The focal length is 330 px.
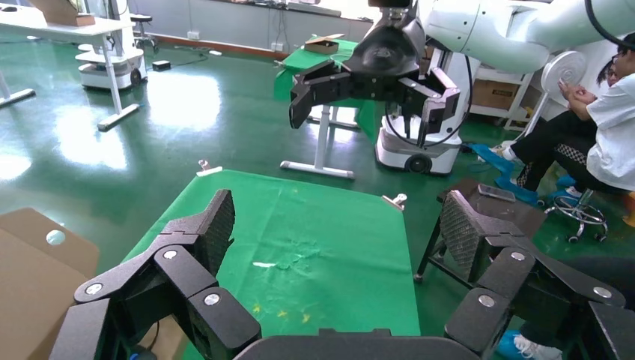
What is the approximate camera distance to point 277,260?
0.677 metres

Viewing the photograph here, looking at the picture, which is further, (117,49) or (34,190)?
(117,49)

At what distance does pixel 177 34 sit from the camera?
4.797m

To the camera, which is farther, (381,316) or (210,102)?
(210,102)

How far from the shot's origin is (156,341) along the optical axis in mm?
503

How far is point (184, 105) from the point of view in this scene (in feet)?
10.445

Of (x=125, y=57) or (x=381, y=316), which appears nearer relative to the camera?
(x=381, y=316)

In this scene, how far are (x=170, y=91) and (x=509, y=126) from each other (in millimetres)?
3840

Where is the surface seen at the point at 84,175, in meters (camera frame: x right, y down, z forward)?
(-1.509, -0.052, 2.082)

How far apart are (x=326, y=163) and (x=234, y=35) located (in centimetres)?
322.0

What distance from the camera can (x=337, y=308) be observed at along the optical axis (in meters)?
0.591

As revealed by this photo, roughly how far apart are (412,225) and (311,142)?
1162mm

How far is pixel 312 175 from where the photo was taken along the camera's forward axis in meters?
2.396

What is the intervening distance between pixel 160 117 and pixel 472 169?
2801mm

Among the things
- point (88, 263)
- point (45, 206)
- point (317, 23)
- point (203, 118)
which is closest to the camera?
point (88, 263)

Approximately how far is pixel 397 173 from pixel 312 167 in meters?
0.679

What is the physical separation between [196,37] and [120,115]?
2569mm

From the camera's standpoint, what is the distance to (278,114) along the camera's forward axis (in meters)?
3.207

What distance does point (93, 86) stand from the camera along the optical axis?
3393 millimetres

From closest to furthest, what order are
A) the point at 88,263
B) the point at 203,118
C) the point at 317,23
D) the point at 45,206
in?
the point at 88,263
the point at 45,206
the point at 203,118
the point at 317,23

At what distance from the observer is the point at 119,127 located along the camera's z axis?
8.833 ft

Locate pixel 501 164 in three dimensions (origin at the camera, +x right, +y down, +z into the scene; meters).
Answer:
(1.546, -0.164, 2.736)

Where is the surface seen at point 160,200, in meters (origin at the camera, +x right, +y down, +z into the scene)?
(-0.948, 0.100, 1.952)
